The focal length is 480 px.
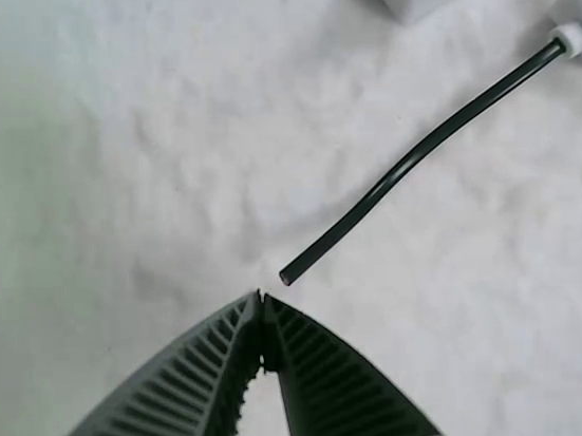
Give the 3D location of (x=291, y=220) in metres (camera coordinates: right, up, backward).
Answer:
(0.000, -0.001, -0.156)

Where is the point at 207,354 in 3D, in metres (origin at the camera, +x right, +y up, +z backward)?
(-0.018, -0.029, -0.101)

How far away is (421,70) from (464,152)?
29mm

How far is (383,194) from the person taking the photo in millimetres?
152

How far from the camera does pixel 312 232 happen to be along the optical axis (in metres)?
0.155

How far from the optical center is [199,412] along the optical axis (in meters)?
0.086

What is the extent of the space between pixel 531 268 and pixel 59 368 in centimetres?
15.5

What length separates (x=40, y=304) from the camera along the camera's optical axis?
0.162 metres

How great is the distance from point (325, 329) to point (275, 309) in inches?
0.63

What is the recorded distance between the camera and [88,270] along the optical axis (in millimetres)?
161

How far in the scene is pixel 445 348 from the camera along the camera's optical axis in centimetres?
15.0

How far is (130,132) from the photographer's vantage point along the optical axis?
0.529ft

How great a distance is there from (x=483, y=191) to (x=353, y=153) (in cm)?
4.2

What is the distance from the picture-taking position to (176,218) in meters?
0.159

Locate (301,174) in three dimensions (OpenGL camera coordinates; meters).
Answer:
(0.003, 0.014, -0.156)

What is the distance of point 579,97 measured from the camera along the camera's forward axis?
0.489 ft

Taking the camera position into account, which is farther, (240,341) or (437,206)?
(437,206)

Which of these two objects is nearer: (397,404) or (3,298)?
(397,404)

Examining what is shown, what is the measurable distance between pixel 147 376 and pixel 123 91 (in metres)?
0.105

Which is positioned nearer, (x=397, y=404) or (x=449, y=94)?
(x=397, y=404)

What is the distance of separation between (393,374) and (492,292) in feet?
0.129
